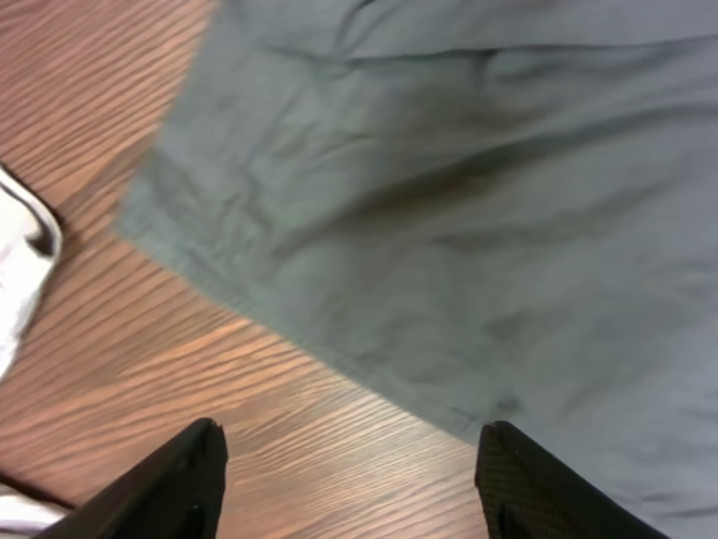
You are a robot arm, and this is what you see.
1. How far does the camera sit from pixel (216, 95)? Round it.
25 centimeters, roughly.
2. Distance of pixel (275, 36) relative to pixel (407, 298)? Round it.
roughly 16 centimeters
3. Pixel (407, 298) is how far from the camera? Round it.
Pixel (407, 298) sits about 28 centimeters away.
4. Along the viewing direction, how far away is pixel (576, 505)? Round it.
It's about 6 centimeters away.
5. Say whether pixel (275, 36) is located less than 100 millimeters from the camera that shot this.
No
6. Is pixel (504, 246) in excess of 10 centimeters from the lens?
Yes
